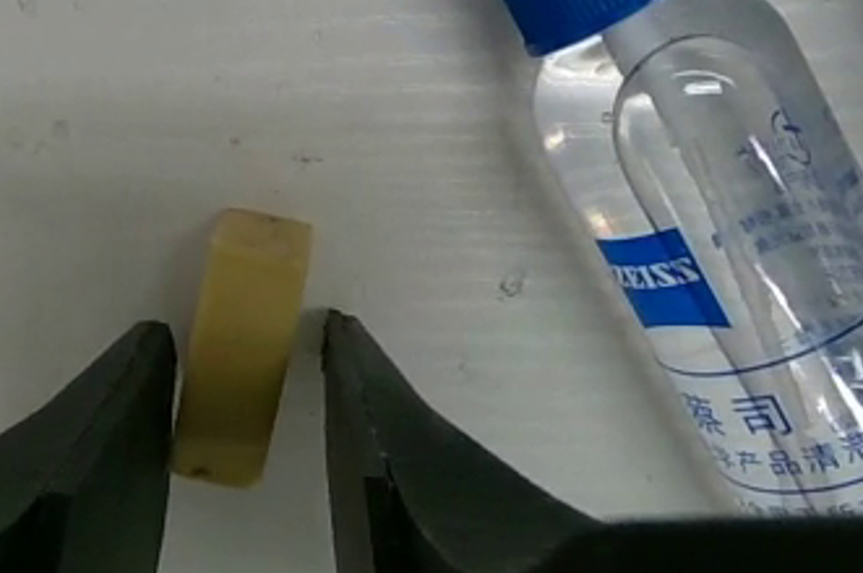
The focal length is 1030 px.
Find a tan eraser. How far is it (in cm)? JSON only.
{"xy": [241, 342], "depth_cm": 13.1}
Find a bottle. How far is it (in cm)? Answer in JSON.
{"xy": [700, 154], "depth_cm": 11.6}
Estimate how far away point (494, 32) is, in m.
0.141
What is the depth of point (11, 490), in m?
0.085
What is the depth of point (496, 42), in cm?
14.1
